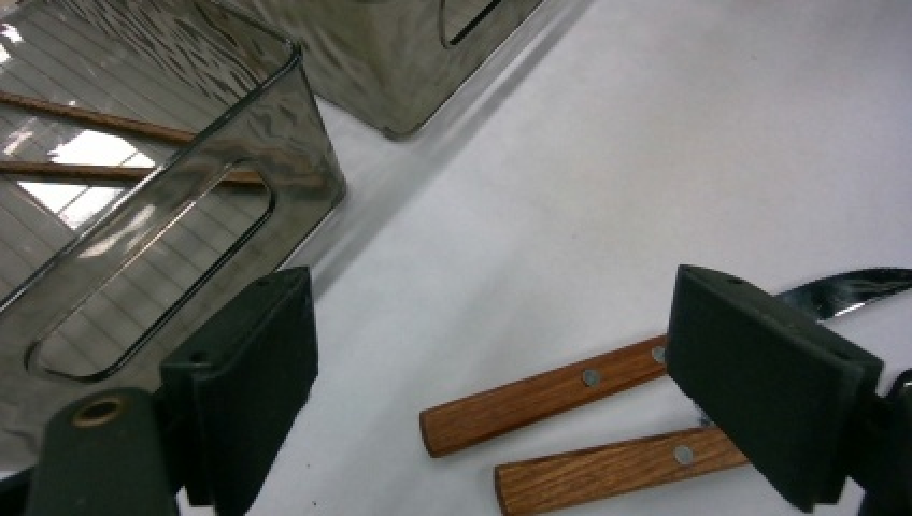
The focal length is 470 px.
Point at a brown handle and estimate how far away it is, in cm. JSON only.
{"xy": [476, 418], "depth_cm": 15.9}
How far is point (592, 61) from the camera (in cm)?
24.6
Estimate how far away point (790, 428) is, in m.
0.07
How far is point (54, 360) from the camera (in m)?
0.18
